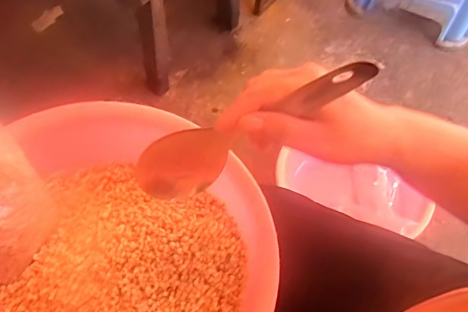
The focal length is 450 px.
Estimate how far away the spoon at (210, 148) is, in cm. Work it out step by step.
Edges: (135, 172), (379, 73)
Actual size across the view ≈ 19.1 cm
Apparent size = √((379 − 135)² + (172 − 73)²) = 263 px
Depth = focal length × actual size ÷ apparent size = 450 × 19.1 ÷ 263 = 32.7 cm
